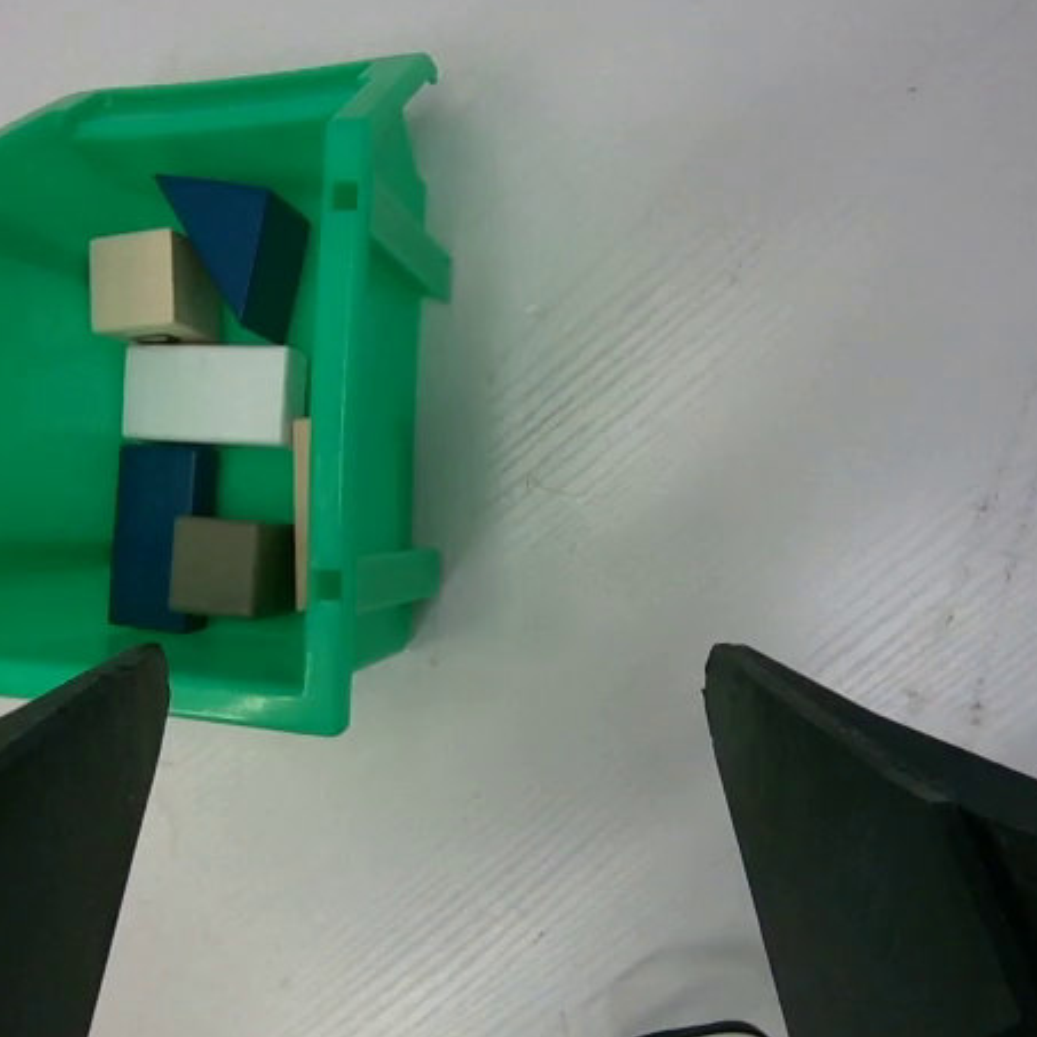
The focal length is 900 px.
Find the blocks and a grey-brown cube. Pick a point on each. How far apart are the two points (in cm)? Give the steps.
Blocks: pixel (204, 390), depth ≈ 27.2 cm
Grey-brown cube: pixel (227, 566), depth ≈ 25.2 cm
Gap across the image ≈ 5.4 cm
Depth gap = 27.2 − 25.2 = 2.0 cm
Total distance = √(gap across the image² + depth gap²) = √(5.4² + 2.0²) = 5.8 cm
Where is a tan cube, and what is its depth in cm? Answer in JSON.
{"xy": [152, 280], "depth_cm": 25.9}
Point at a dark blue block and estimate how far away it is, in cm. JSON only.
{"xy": [152, 525], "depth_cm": 27.1}
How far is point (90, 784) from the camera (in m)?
0.117
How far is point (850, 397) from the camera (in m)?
0.232
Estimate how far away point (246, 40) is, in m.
0.275
